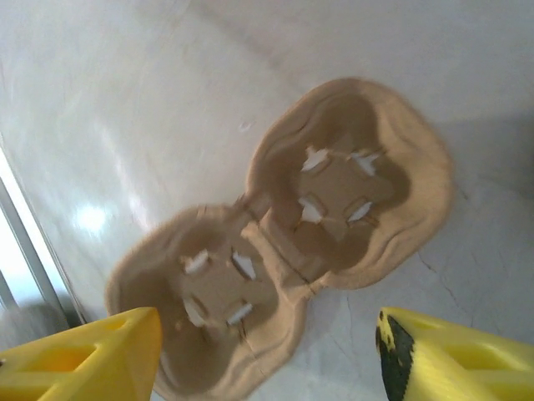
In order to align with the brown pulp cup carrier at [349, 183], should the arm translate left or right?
Right

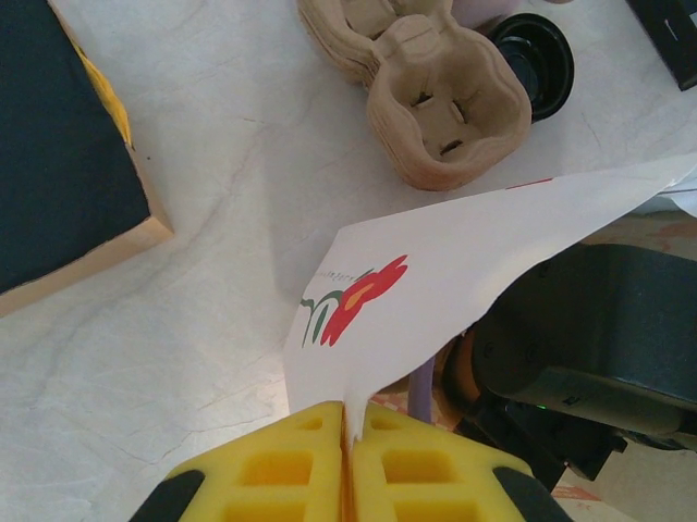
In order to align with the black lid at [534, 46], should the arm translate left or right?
Right

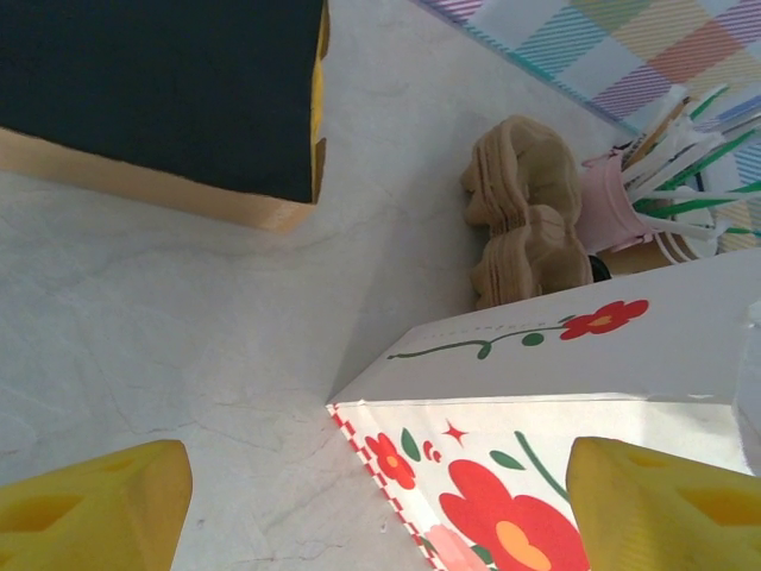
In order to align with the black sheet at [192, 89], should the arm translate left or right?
Left

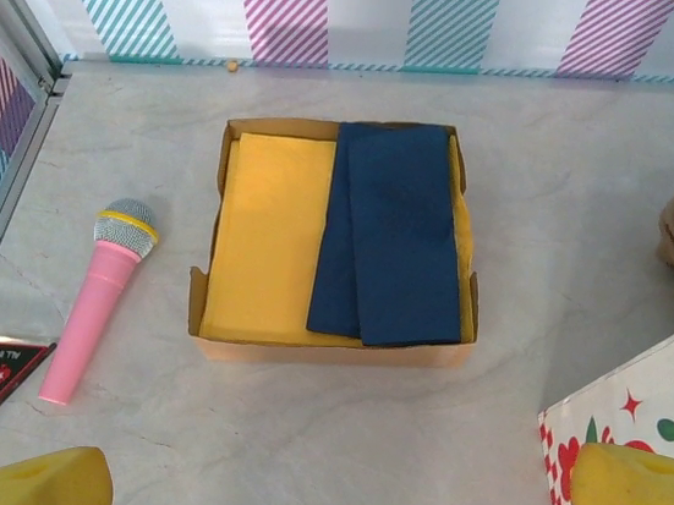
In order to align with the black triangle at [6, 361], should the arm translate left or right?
Left

